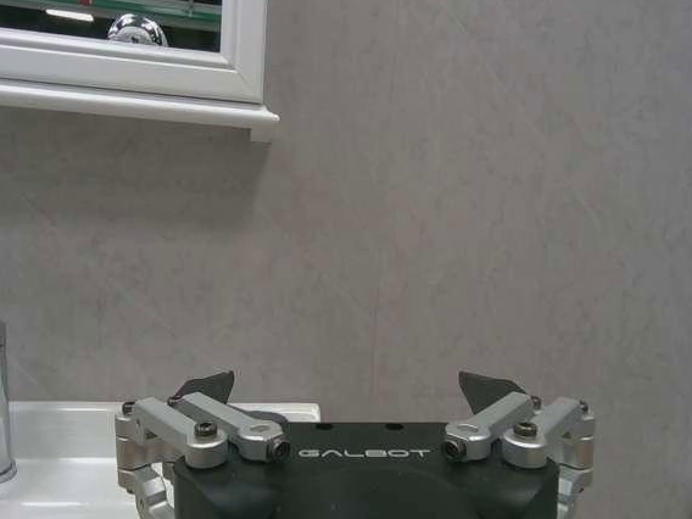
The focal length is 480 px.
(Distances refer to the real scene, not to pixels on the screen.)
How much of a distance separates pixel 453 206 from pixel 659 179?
1.143ft

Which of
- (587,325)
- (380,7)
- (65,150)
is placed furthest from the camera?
(587,325)

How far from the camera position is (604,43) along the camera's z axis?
28.96 inches

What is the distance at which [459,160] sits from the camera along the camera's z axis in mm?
715

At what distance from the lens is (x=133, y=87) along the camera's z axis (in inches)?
19.97

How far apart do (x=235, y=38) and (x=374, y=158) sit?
0.251m

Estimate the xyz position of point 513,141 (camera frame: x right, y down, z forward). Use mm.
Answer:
(250, -176, 728)

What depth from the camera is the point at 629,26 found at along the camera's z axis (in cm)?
74.0

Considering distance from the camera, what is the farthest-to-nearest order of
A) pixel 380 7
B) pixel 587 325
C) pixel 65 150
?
pixel 587 325 > pixel 380 7 > pixel 65 150

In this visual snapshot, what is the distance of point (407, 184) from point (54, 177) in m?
0.472

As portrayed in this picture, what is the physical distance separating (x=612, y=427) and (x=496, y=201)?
446 mm

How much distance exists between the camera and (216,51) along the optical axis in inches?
21.51

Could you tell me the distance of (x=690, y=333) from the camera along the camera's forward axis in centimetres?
82.6

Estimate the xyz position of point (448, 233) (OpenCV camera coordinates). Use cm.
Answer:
(15.4, -3.9, 72.7)

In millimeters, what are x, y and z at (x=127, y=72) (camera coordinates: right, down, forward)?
(-234, -201, 502)

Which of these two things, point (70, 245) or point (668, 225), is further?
point (668, 225)

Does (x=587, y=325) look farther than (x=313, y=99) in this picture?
Yes

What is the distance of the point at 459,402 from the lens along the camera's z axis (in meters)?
0.761

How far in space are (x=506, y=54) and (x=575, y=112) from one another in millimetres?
142

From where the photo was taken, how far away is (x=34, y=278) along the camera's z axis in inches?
23.40

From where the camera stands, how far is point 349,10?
2.133ft

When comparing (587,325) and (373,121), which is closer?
(373,121)

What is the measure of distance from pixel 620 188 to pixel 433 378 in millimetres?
422
